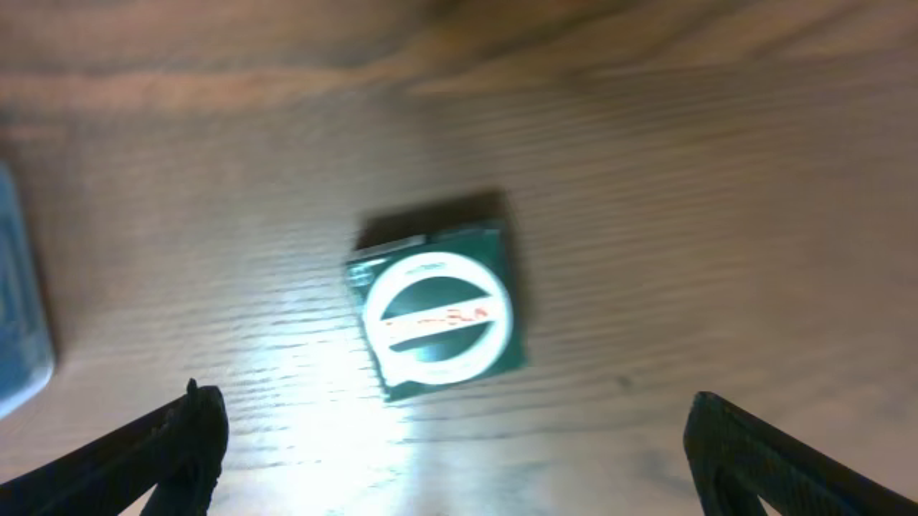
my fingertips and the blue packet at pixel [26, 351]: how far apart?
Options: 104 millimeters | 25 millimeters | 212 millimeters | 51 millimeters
212 millimeters
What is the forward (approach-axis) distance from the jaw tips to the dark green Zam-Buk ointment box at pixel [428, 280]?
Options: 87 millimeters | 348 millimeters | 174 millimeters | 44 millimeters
87 millimeters
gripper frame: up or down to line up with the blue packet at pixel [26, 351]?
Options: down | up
down
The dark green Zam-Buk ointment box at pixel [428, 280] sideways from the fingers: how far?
Left by 11 millimeters.
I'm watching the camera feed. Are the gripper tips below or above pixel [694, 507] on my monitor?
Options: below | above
above
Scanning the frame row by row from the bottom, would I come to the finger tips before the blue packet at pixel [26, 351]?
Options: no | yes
yes
